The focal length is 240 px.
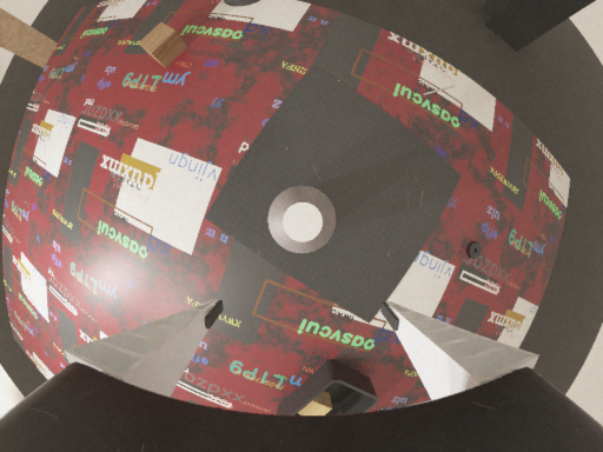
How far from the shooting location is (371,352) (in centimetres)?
33.3

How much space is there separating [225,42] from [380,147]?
30.2 centimetres

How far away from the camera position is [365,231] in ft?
1.039

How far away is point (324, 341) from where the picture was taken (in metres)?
0.330

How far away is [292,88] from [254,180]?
0.145m

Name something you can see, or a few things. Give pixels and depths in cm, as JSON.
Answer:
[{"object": "bin", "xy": [336, 391], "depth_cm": 33.5}, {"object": "cube", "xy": [163, 44], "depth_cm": 24.7}, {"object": "bottle", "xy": [302, 219], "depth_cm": 17.9}, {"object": "block", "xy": [318, 405], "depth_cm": 29.5}, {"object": "gear", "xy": [474, 250], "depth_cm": 31.2}]

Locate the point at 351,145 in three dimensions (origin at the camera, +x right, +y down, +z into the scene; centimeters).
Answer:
(6.8, -11.0, 30.8)

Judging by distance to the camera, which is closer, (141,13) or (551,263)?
(141,13)

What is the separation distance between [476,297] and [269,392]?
0.399 meters

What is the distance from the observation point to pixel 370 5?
2.896ft

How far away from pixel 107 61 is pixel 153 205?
0.355 meters

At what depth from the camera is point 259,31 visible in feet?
0.963

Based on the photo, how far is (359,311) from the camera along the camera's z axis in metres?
0.325

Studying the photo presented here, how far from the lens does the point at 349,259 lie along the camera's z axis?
0.319 metres

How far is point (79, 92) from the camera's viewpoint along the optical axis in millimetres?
292

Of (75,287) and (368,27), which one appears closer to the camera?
(368,27)

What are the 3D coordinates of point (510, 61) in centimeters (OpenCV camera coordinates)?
(144.8, -113.8, 89.9)
